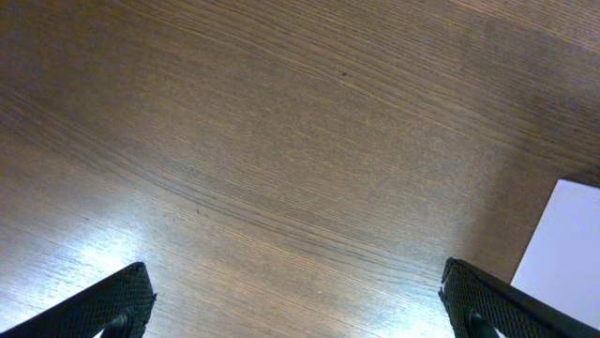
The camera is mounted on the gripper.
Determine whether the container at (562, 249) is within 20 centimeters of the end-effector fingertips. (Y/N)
N
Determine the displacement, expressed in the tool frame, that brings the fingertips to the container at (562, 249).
right: 24.9 centimeters, down: 12.1 centimeters and forward: 15.4 centimeters
